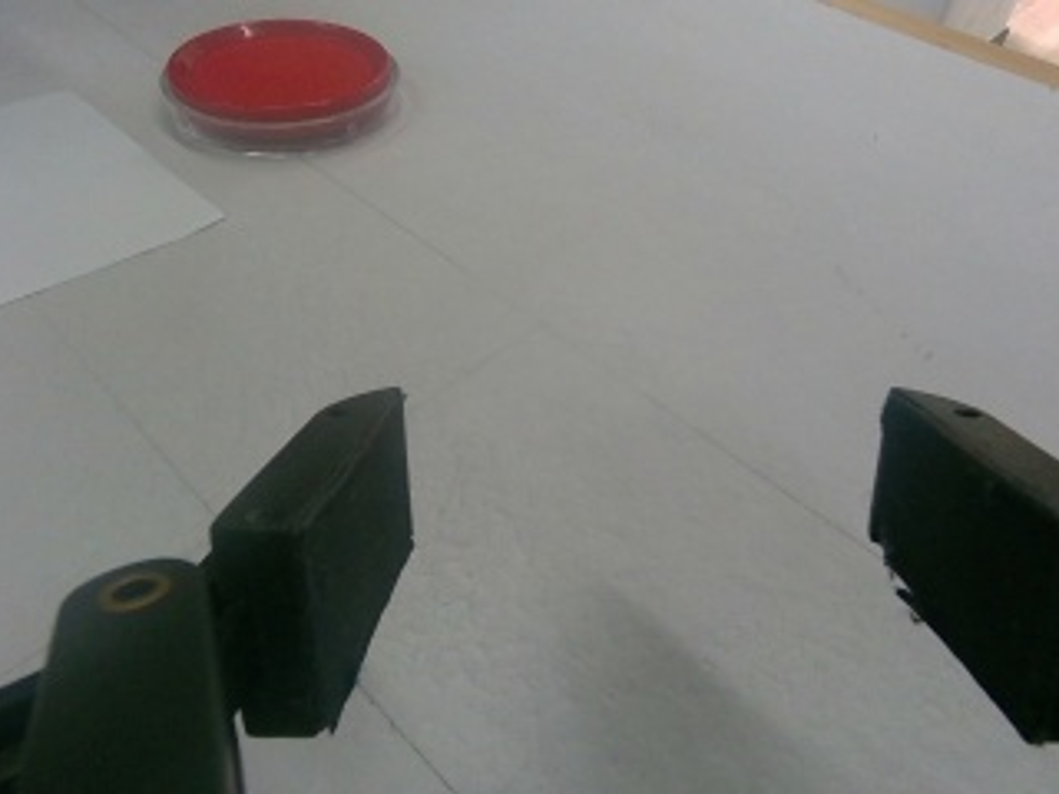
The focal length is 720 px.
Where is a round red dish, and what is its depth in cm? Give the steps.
Pixel: (273, 81)
Endpoints: (163, 84), (392, 84)
Span in pixels = 392 - 163 = 229 px
Physical span ≈ 7.5 cm
Distance from the camera = focal length * physical span / span in pixels = 720 * 7.5 / 229 = 23.6 cm
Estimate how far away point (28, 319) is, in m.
0.179
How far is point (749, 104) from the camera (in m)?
0.295
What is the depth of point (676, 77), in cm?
30.5
